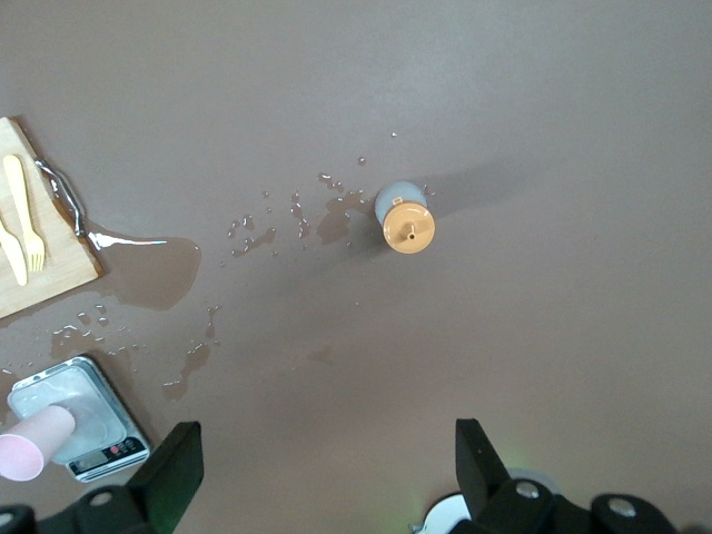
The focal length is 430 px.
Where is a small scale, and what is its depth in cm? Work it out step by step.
Pixel: (105, 444)
Opposite edges: (43, 370), (110, 472)
Size in pixels = √((110 - 43)² + (472 - 370)²) = 122 px
Real size ≈ 20.3 cm
Depth = focal length · real size / size in pixels = 430 · 20.3 / 122 = 71.5 cm
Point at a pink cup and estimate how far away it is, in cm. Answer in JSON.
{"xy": [28, 445], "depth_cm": 57.6}
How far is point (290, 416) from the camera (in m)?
0.697
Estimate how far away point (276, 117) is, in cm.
57.0
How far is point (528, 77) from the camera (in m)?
0.547
